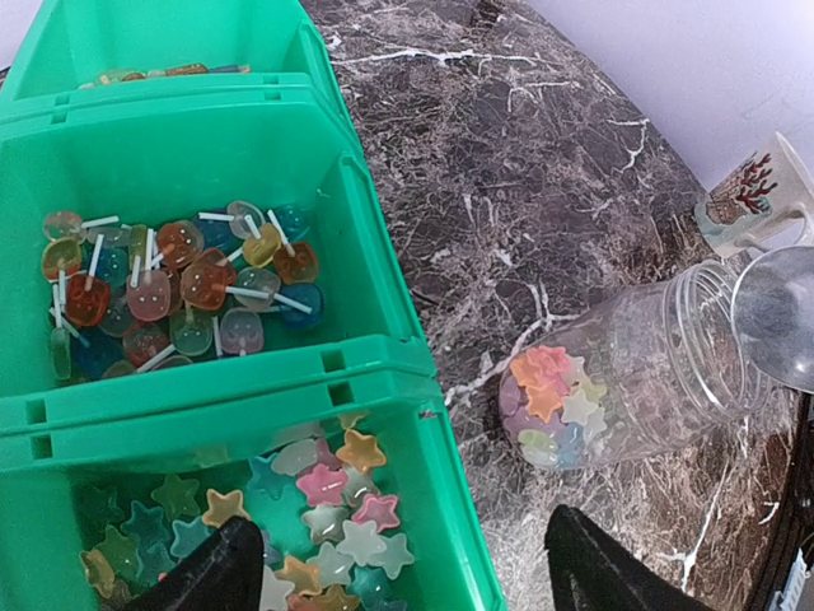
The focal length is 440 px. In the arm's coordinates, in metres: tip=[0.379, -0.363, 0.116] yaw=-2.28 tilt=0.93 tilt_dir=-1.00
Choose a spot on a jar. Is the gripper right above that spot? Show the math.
Jar: pixel (628, 382)
Going straight down, the gripper lands at: (327, 522)
Offset right in the picture ≈ 0.088 m
Offset up in the picture ≈ 0.044 m
Picture right, in the arm's axes = (cos(yaw), sin(yaw)) = (cos(-2.28), sin(-2.28)) = (-0.651, -0.759)
Picture up, in the arm's axes = (-sin(yaw), cos(yaw)) = (0.759, -0.651)
Move = offset right * picture right + offset up * picture up = 0.088 * (-0.651, -0.759) + 0.044 * (0.759, -0.651) = (-0.024, -0.095) m
Goal = tip + move = (0.379, -0.363) + (-0.024, -0.095) = (0.355, -0.458) m
Distance to move = sqrt((-0.024)^2 + (-0.095)^2) = 0.098 m
Lined up (within 0.02 m)? 0.098 >= 0.02, so no
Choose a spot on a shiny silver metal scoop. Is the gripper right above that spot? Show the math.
Shiny silver metal scoop: pixel (772, 299)
Going straight down, the gripper lands at: (327, 522)
Offset right in the picture ≈ 0.119 m
Offset up in the picture ≈ 0.058 m
Picture right, in the arm's axes = (cos(yaw), sin(yaw)) = (cos(-2.28), sin(-2.28)) = (-0.651, -0.759)
Picture up, in the arm's axes = (-sin(yaw), cos(yaw)) = (0.759, -0.651)
Move = offset right * picture right + offset up * picture up = 0.119 * (-0.651, -0.759) + 0.058 * (0.759, -0.651) = (-0.033, -0.128) m
Goal = tip + move = (0.379, -0.363) + (-0.033, -0.128) = (0.346, -0.491) m
Distance to move = sqrt((-0.033)^2 + (-0.128)^2) = 0.132 m
Lined up (within 0.02 m)? 0.132 >= 0.02, so no
